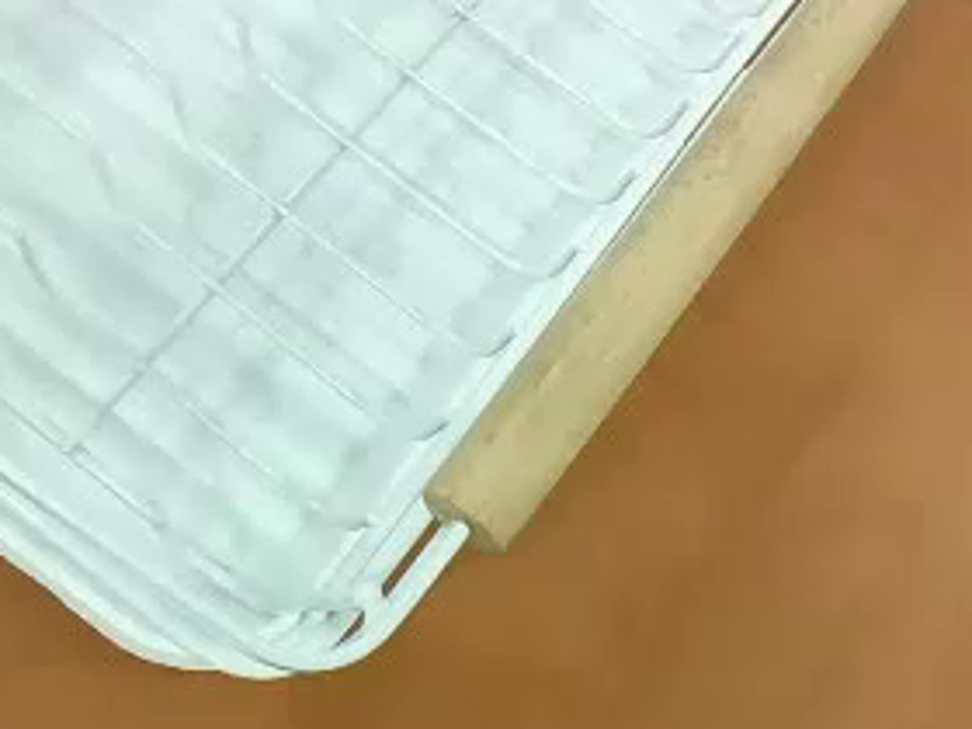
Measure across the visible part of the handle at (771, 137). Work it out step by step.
Real span ≈ 1.3 cm
Edges: (727, 104), (797, 156)
Apparent span = √((797 - 727)² + (156 - 104)²) = 87 px
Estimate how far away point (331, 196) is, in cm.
30.8
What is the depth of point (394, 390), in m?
0.306
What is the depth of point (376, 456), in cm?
30.2
